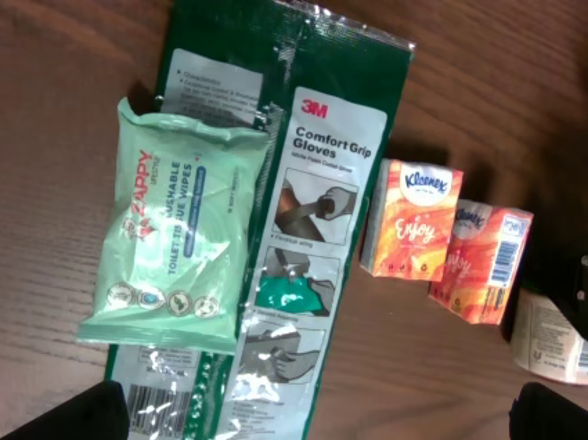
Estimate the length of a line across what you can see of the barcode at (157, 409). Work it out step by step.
Physical size ≈ 3.0 cm
Endpoints: (154, 435), (160, 389)
Size in the image = √((160 - 154)² + (435 - 389)²) = 46 px
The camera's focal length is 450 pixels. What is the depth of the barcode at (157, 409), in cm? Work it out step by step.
Distance from the camera = focal length × physical size / size in the image = 450 × 3.0 / 46 = 29.3 cm
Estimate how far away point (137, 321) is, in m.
0.246
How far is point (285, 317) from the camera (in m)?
0.281
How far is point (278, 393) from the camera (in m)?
0.292
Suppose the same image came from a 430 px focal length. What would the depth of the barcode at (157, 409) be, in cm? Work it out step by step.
Distance from the camera = focal length × physical size / size in the image = 430 × 3.0 / 46 = 28.0 cm
